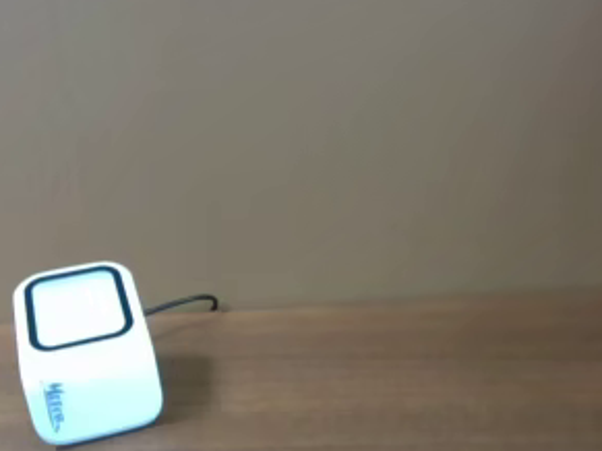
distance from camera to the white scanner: 44.9cm.
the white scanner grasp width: 8.7cm.
